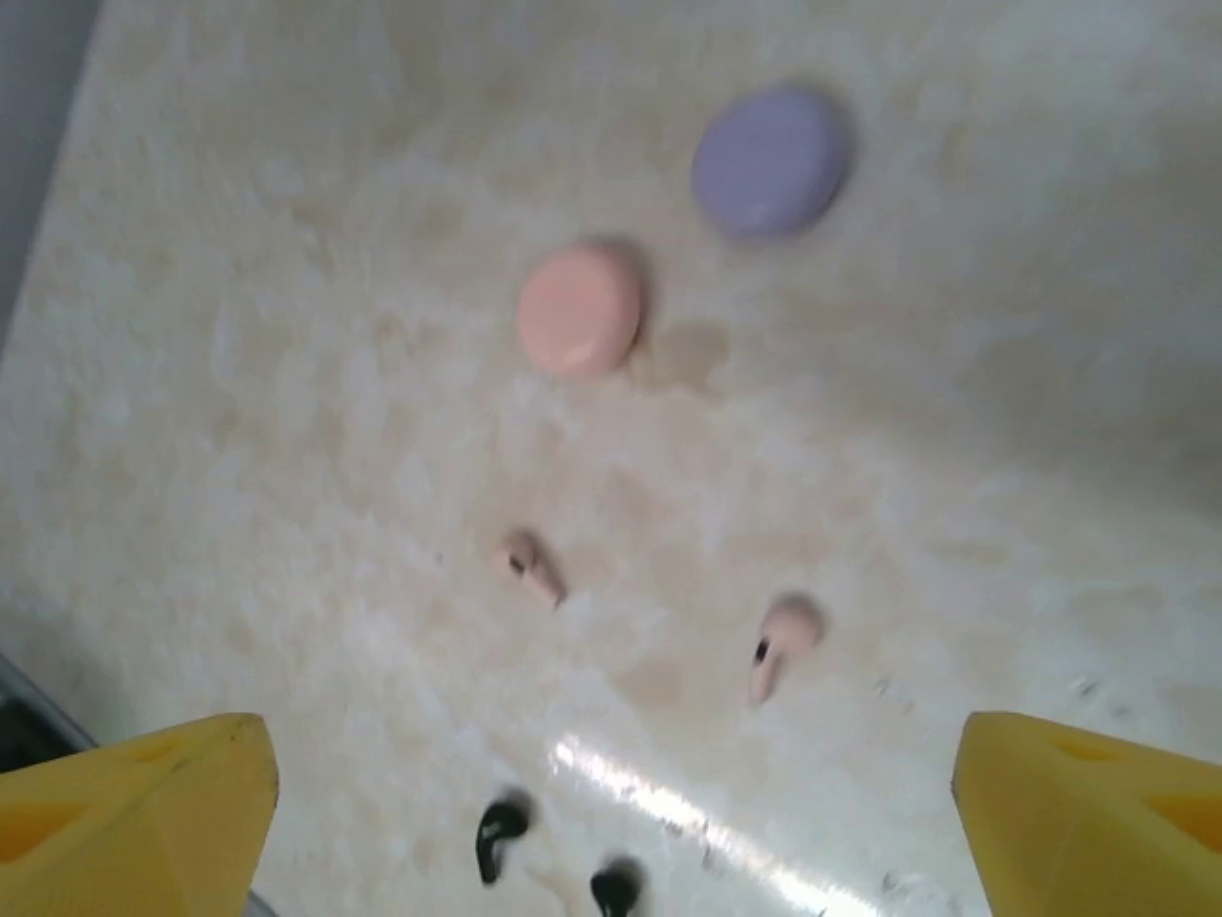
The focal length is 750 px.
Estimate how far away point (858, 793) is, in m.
0.22
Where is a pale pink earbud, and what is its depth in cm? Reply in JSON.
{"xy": [791, 629], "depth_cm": 22.9}
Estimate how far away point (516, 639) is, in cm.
28.5
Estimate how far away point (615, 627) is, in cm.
26.5
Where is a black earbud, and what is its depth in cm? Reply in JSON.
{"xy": [506, 820], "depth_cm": 26.7}
